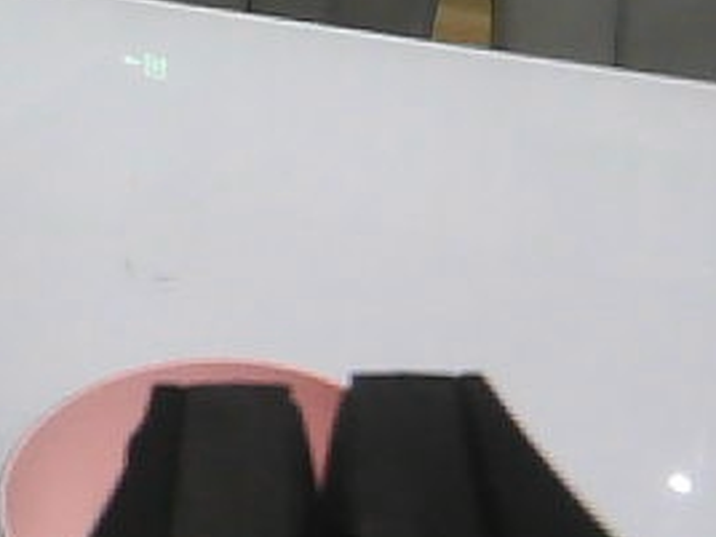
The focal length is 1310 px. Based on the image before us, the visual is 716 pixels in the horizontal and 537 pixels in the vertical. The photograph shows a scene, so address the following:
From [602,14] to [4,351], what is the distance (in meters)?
0.893

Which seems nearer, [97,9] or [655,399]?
[655,399]

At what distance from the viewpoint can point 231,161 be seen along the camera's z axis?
2.496 ft

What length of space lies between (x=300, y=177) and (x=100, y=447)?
329 millimetres

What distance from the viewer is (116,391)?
0.457 metres

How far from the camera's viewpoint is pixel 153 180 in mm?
732

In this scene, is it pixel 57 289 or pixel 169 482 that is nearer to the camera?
pixel 169 482

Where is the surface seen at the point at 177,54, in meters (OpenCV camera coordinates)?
(-0.127, -0.150, 0.913)

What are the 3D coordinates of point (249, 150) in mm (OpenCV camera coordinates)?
(-64, -70, 778)

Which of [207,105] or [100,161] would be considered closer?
[100,161]

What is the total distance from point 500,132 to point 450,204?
11.5 centimetres

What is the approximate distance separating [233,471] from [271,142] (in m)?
0.702

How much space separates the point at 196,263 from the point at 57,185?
116 mm

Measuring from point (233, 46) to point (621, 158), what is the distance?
11.58 inches

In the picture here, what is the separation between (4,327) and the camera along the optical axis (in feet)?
1.933

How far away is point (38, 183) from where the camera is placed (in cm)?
71.9

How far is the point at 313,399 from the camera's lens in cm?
48.3

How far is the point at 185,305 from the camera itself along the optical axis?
0.618 metres

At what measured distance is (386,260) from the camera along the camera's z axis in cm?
67.2

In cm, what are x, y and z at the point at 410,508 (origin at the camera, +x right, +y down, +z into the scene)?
(0.3, 1.6, 9.3)

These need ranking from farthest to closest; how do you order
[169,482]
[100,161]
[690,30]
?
[690,30]
[100,161]
[169,482]

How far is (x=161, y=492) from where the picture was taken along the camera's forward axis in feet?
0.314

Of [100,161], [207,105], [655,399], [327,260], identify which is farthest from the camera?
[207,105]
